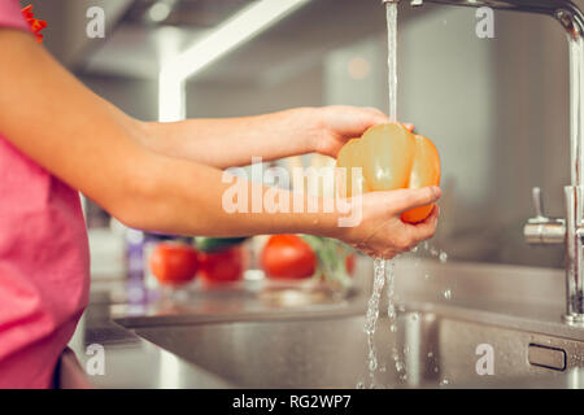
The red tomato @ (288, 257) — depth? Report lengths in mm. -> Close to 1424 mm.
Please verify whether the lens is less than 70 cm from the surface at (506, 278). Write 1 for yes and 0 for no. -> 0
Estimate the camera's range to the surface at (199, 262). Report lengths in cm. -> It's about 156.9 cm away.
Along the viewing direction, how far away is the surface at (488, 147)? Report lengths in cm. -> Approximately 136.7 cm.
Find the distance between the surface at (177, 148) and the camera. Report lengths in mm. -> 956 mm from the camera.
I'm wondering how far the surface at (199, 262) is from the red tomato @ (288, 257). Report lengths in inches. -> 7.8 in or so.
